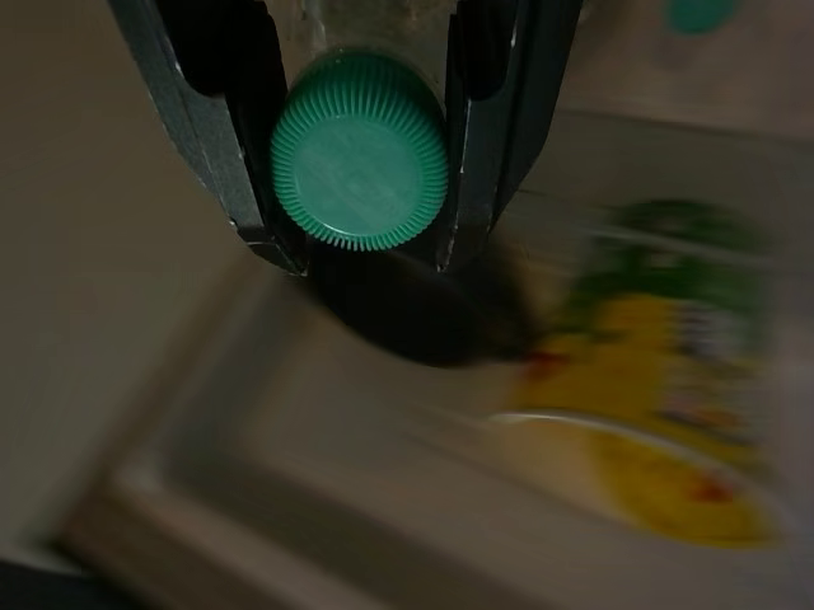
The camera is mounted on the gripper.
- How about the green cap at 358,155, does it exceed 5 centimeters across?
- no
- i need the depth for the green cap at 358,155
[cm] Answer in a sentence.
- Judging by eye, the green cap at 358,155 is 7.5 centimeters from the camera.
